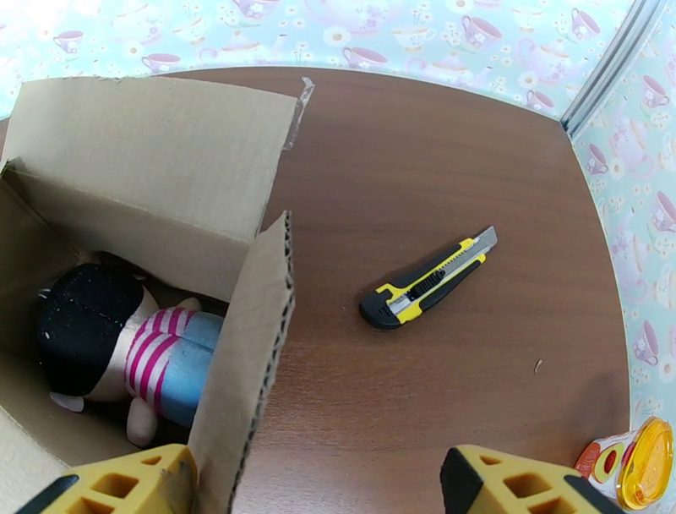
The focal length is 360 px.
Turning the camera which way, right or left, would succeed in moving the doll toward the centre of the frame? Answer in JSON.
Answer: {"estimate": "left"}
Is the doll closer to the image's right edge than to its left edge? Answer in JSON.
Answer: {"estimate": "no"}
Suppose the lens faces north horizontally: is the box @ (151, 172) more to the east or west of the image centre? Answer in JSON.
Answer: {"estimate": "west"}
